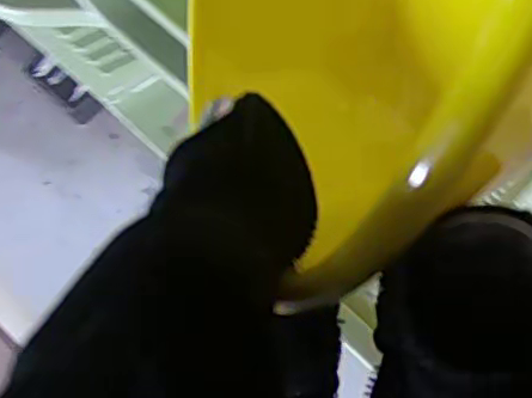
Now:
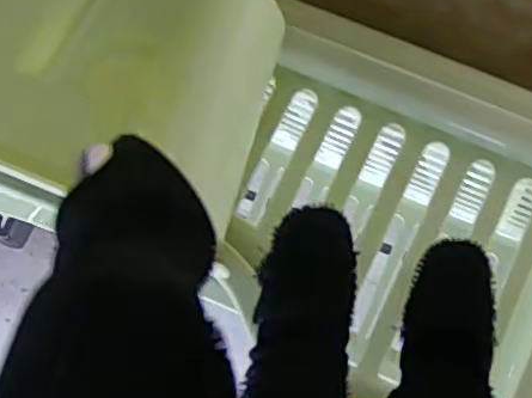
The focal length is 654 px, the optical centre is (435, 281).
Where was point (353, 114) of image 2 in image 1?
hidden
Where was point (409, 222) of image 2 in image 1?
hidden
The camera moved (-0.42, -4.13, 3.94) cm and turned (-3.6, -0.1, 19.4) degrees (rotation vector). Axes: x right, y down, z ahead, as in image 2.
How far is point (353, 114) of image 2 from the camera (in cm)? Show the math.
In image 1: hidden, so can't triangulate
Estimated depth ~ 27.6 cm
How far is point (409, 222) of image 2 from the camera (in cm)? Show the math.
In image 1: hidden, so can't triangulate
Estimated depth ~ 27.0 cm
